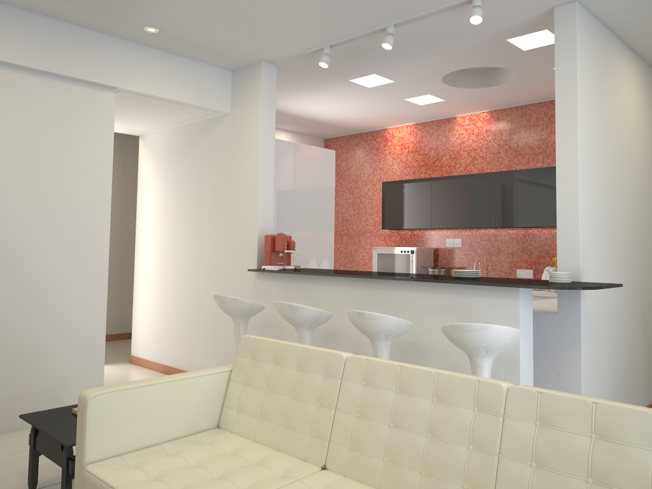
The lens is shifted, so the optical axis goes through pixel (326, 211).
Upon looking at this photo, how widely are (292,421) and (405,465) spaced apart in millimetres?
655

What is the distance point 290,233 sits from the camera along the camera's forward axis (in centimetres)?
582

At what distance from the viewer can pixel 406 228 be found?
7.48m

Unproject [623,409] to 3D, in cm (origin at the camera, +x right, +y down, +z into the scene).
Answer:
(94, 63, 178)

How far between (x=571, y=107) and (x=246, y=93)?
9.81ft

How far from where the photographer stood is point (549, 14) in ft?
13.9

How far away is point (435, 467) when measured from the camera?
213 centimetres

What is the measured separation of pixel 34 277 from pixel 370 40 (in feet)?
10.9

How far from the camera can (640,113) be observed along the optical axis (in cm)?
505

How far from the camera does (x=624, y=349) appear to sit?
450 cm

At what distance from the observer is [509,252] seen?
684 cm

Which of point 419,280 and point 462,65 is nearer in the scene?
point 419,280

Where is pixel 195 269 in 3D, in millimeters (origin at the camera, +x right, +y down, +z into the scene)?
(-1374, 610, 5950)

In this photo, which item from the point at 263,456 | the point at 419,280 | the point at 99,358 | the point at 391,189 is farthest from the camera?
the point at 391,189

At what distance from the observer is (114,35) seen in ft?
15.8

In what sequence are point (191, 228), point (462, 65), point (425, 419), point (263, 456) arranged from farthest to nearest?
point (191, 228), point (462, 65), point (263, 456), point (425, 419)

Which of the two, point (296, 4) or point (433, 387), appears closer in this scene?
point (433, 387)

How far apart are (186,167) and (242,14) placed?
229cm

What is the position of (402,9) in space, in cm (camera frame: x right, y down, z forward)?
(57, -150, 420)

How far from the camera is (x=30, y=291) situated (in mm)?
4353

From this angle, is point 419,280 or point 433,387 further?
point 419,280

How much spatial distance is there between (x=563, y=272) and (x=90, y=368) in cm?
375

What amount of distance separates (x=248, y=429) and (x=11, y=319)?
8.00ft
